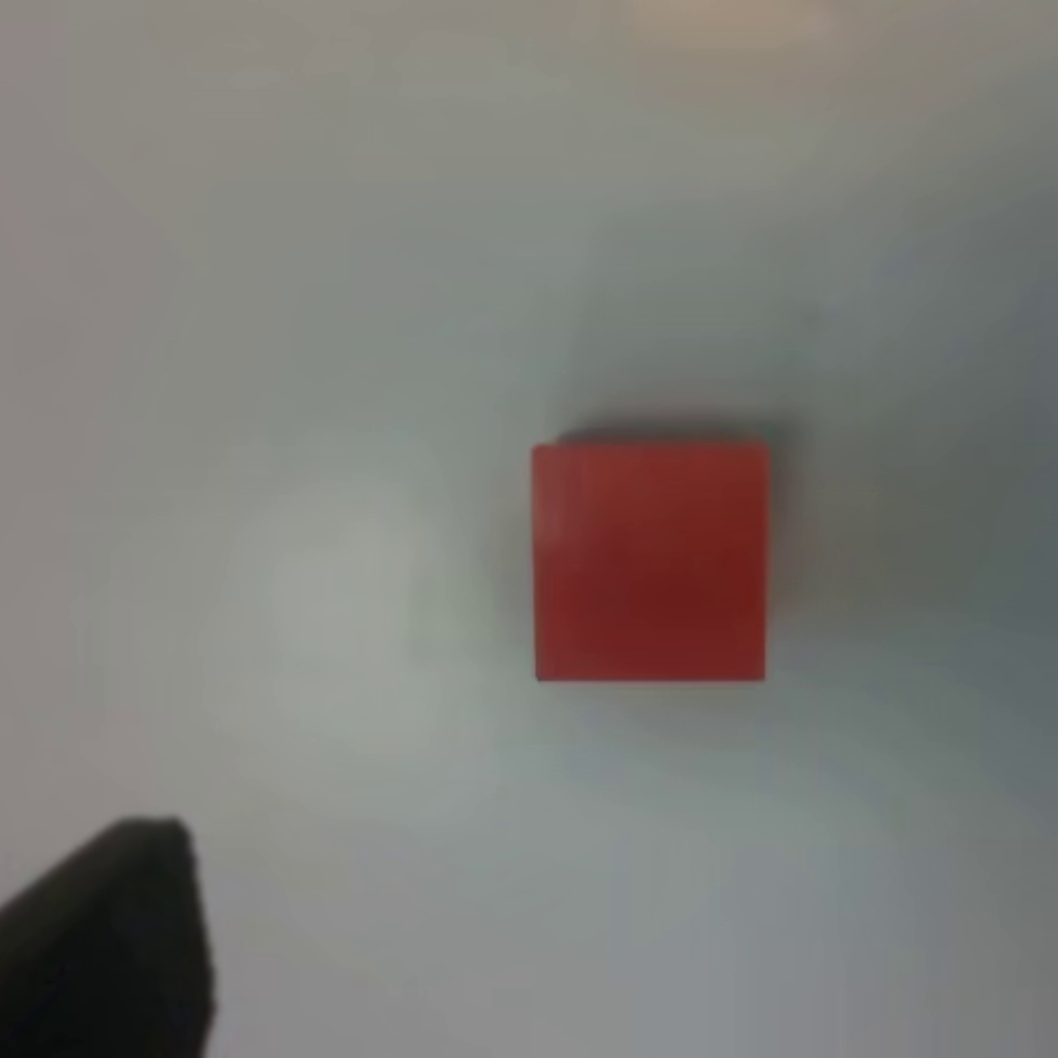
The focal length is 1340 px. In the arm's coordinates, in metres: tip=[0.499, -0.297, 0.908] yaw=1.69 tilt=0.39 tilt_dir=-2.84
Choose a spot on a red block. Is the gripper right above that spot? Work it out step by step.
Red block: at (649, 530)
Spot straight below the gripper: (676, 700)
Gap right in the picture: about -0.005 m
Gap up in the picture: about 0.029 m
Picture right, in the arm's axes = (cos(yaw), sin(yaw)) = (cos(1.69), sin(1.69)) = (-0.119, 0.993)
Picture up, in the arm's axes = (-sin(yaw), cos(yaw)) = (-0.993, -0.119)
Move = gap right * picture right + gap up * picture up = -0.005 * (-0.119, 0.993) + 0.029 * (-0.993, -0.119) = (-0.028, -0.008) m
New position = tip + move = (0.499, -0.297) + (-0.028, -0.008) = (0.471, -0.305) m
Distance to move = sqrt((-0.028)^2 + (-0.008)^2) = 0.029 m
Lined up (within 0.02 m)? 0.029 >= 0.02, so no
